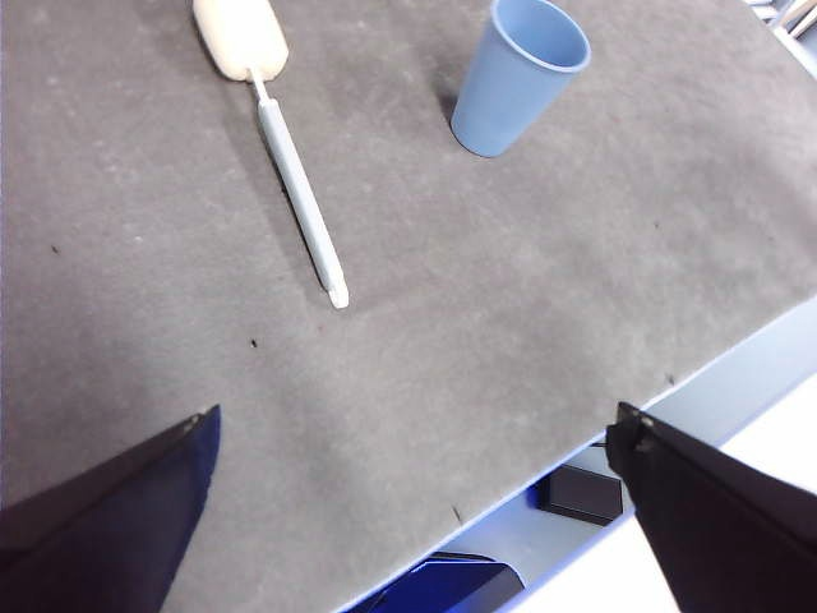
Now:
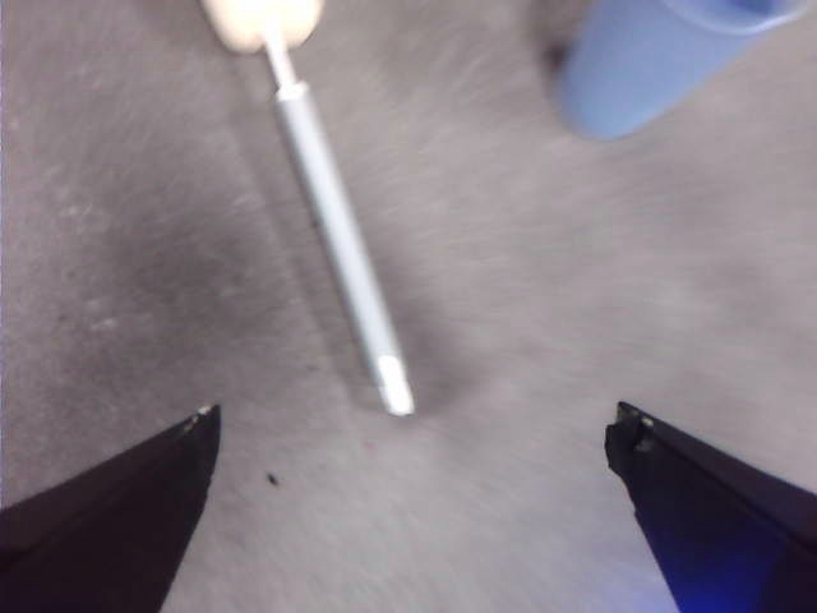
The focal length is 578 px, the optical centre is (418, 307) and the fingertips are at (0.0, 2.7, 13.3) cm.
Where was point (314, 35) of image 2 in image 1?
[281, 74]
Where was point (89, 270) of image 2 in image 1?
[125, 205]
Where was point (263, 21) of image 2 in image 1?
[251, 58]
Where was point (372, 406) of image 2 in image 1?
[322, 304]
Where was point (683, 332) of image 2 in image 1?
[535, 276]
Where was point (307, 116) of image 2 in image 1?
[278, 120]
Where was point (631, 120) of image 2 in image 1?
[499, 139]
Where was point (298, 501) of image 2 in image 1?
[272, 357]
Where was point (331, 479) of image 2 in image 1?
[295, 346]
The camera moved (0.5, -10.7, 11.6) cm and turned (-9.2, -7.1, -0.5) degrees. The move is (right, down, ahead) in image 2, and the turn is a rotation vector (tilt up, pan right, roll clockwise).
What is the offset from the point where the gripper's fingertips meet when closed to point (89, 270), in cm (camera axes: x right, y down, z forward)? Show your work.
Same point in image 1: (125, 205)
Lens distortion: small
Corrected for the turn = (125, 205) rotated by (9.2, 7.1, 0.5) degrees = (202, 112)
Disparity in y = 112 - 270 = -158 px
Pixels from centre = 112 - 307 = -195 px
Depth = (focal length * move down - pixels from centre * move ahead) / disparity = (578 * (-10.7) - (-195) * 11.6) / (-158) = (-6184.6 - (-2262)) / (-158) = -3922.6 / (-158) = 24.8 cm
Right of the camera = (x - centre x) * depth / focal length = (89 - 418) * 24.8 / 578 = -14.1 cm
Down from the camera = (y - centre y) * depth / focal length = (270 - 307) * 24.8 / 578 = -1.6 cm
From the fingertips = (right, down, depth) - fingertips = (-14.1, -1.6, 24.8) - (0.0, 2.7, 13.3) = (-14.1, -4.3, 11.5) cm
Between the fingers? no
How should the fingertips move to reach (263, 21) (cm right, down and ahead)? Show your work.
Same point in image 1: (251, 58)
Lens distortion: small
Corrected for the turn = (251, 58) rotated by (9.2, 7.1, 0.5) degrees = (318, -53)
Disparity in y = -53 - 21 = -74 px
Pixels from centre = -53 - 307 = -360 px
Depth = (focal length * move down - pixels from centre * move ahead) / disparity = (578 * (-10.7) - (-360) * 11.6) / (-74) = (-6184.6 - (-4176)) / (-74) = -2008.6 / (-74) = 27.1 cm
Right of the camera = (x - centre x) * depth / focal length = (263 - 418) * 27.1 / 578 = -7.3 cm
Down from the camera = (y - centre y) * depth / focal length = (21 - 307) * 27.1 / 578 = -13.4 cm
From the fingertips = (right, down, depth) - fingertips = (-7.3, -13.4, 27.1) - (0.0, 2.7, 13.3) = (-7.3, -16.1, 13.8) cm
Between the fingers? no
